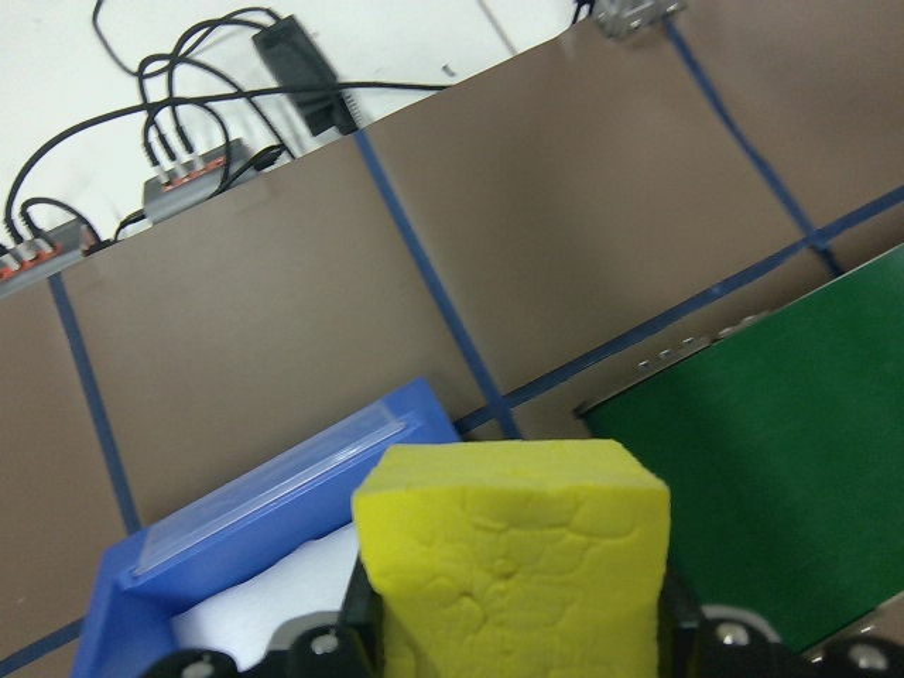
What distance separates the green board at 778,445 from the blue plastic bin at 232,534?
The blue plastic bin at 232,534 lies at a distance from the green board at 778,445 of about 29.3 cm.
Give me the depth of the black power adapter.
The scene depth at the black power adapter is 56.6 cm.
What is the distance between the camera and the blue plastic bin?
The blue plastic bin lies at roughly 35.0 cm from the camera.
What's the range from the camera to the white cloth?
The white cloth appears at a camera distance of 36.8 cm.
